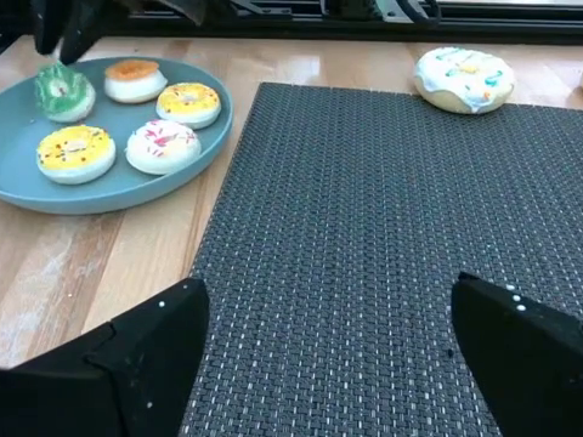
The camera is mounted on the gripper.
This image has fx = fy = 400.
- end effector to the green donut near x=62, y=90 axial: 8.8 in
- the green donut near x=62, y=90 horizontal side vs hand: Left
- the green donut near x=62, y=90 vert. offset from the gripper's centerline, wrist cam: 1.7 in up
